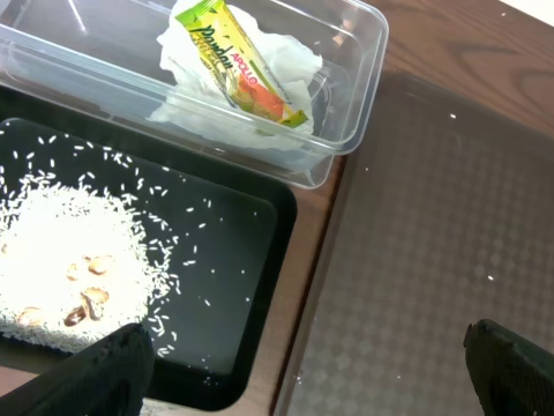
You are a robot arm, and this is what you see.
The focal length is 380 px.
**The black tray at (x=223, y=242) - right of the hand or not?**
No.

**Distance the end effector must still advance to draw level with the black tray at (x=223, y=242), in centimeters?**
22 cm.

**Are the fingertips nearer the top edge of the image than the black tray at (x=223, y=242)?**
No.

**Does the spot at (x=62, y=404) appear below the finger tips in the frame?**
Yes.

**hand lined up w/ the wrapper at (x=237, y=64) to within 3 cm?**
No.

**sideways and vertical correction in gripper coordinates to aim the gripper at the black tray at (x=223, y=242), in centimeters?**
7 cm to the left, 10 cm down.

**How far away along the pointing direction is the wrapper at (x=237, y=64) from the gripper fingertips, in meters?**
0.28 m.

